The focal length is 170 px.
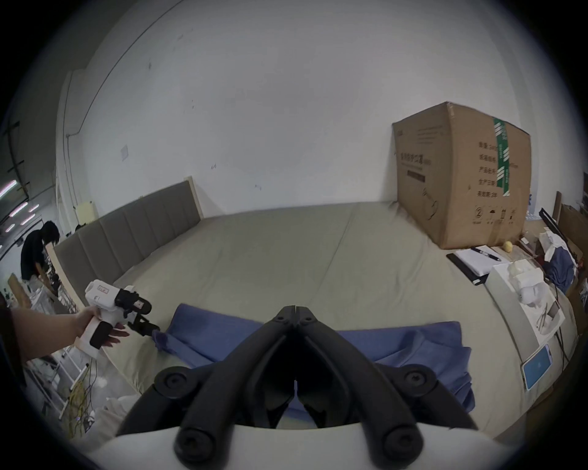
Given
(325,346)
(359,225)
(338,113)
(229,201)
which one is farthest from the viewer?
(229,201)

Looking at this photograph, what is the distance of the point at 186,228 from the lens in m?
1.175

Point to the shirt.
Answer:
(413, 344)

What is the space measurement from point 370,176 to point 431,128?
0.561 meters

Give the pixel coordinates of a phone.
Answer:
(538, 365)

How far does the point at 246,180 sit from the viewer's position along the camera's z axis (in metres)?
1.165

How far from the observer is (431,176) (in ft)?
1.646

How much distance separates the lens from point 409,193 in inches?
29.90

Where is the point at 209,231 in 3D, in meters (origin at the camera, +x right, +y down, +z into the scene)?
(-0.521, -0.024, 0.996)

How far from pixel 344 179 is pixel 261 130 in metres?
0.622

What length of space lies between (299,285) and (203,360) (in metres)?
0.303

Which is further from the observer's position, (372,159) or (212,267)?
(372,159)

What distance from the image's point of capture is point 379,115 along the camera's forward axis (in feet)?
2.581

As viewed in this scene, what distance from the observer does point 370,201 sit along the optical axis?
1023mm

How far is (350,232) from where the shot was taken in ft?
2.240

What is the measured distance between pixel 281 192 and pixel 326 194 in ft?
0.981

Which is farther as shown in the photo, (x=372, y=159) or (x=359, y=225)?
(x=372, y=159)

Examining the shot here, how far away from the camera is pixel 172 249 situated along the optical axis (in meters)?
0.837

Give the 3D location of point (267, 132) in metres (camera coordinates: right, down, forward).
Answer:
(-0.170, -0.659, 0.983)
